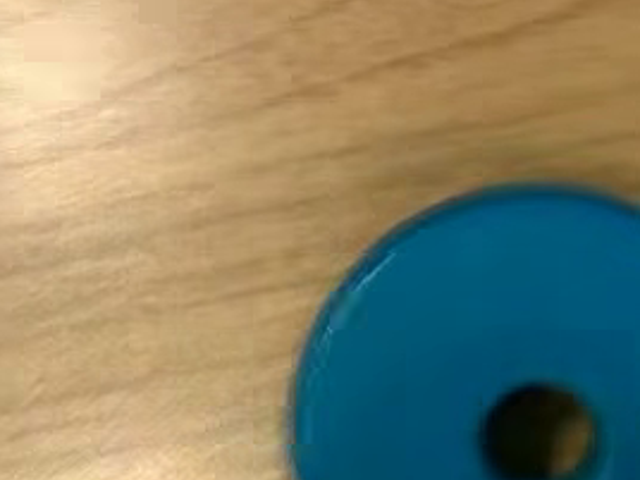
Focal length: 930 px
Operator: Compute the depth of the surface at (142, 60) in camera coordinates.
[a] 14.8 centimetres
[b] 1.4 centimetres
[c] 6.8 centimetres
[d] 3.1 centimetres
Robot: a
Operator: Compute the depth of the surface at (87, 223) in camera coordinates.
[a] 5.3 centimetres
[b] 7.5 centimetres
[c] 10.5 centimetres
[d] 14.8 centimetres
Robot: d
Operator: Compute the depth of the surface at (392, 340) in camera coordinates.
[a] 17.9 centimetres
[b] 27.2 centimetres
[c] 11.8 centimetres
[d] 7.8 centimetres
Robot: c
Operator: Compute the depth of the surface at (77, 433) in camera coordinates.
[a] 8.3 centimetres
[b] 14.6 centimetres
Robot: b
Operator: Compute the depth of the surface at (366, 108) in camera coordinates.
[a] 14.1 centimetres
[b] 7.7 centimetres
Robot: a
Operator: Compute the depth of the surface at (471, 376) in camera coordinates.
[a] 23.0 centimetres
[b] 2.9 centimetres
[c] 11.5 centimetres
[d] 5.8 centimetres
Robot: c
